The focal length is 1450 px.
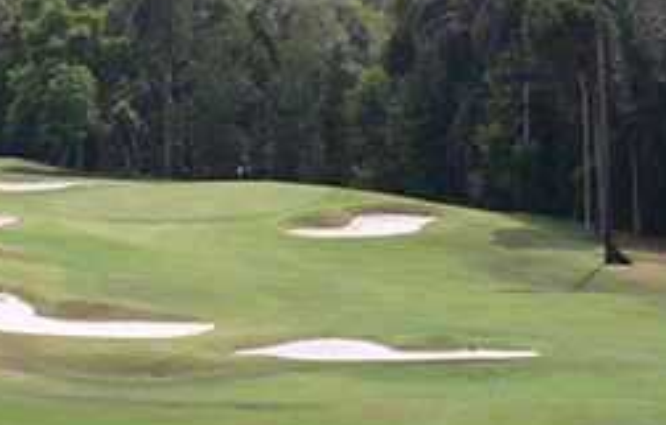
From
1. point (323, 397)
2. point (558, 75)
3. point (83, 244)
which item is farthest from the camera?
point (558, 75)

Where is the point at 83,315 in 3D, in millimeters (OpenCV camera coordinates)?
(-7259, 3003, 42382)

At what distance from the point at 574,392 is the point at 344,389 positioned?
5.00 meters

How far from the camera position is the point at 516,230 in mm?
69254

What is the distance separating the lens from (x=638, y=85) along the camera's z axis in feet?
249

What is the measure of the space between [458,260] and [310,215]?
10050 millimetres

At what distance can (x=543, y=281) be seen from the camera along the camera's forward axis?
191 feet

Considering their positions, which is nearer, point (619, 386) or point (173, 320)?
point (619, 386)

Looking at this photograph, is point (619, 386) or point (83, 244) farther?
point (83, 244)

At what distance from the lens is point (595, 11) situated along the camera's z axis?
67.8m

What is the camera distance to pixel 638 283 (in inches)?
2238

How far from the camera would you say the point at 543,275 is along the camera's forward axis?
59211 mm

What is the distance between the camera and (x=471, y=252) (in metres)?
63.5

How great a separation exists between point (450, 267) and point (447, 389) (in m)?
28.0

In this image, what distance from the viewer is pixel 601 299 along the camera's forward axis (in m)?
50.9

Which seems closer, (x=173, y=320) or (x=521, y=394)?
(x=521, y=394)

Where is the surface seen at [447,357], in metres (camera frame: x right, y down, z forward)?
(2.88, 3.64, 36.15)

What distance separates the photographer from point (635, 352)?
3700cm

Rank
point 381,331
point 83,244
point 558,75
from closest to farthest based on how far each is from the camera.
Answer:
point 381,331 < point 83,244 < point 558,75

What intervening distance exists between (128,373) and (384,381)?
6.15 m

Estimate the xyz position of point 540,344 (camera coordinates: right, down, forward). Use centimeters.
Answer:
(550, 350, 3817)

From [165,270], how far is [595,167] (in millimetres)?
32098

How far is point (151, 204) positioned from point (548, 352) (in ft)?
139
